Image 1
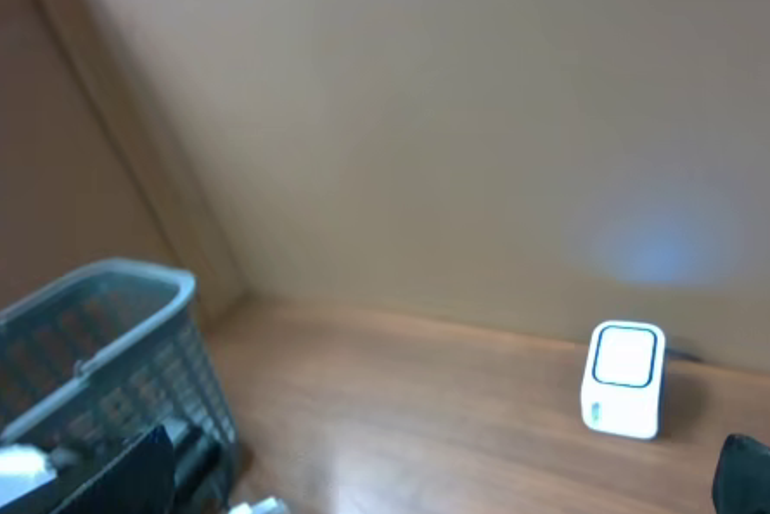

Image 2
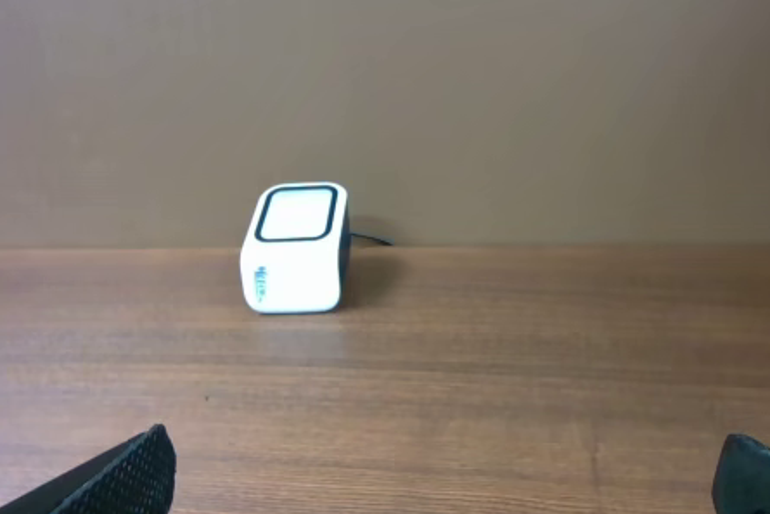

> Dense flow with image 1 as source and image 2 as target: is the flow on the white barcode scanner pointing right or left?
Left
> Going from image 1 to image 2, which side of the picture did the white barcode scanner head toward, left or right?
Left
